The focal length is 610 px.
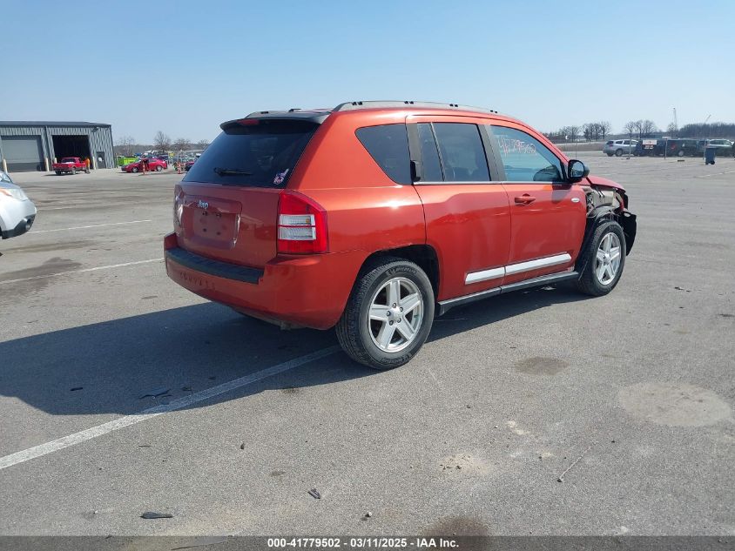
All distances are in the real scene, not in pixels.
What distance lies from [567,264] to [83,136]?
67.0 m

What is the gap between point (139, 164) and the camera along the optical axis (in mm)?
52298

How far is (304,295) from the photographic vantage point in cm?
394

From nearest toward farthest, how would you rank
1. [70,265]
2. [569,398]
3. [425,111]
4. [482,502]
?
[482,502], [569,398], [425,111], [70,265]

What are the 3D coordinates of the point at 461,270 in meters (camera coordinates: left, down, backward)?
(-0.74, -0.04, -4.84)

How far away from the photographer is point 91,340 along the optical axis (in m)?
5.24

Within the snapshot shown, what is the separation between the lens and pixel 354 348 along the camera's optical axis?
4.28 m

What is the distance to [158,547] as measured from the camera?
2.57 m

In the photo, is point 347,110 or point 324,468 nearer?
point 324,468

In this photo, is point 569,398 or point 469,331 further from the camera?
point 469,331

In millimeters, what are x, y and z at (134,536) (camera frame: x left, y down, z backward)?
(1009, 1132, -2646)

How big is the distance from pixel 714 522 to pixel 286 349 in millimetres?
3198

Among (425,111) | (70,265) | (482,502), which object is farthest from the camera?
(70,265)

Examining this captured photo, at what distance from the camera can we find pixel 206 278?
441cm

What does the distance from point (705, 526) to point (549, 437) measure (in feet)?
3.06

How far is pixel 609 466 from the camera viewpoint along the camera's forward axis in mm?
3153

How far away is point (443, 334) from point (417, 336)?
28.5 inches

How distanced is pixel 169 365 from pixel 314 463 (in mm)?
1885

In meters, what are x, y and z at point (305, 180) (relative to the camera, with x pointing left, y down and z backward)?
(0.41, -0.62, -4.00)

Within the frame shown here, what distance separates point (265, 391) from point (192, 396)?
473mm

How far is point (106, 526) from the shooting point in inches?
107

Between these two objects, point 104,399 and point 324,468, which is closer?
point 324,468

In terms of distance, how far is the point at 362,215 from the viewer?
413cm
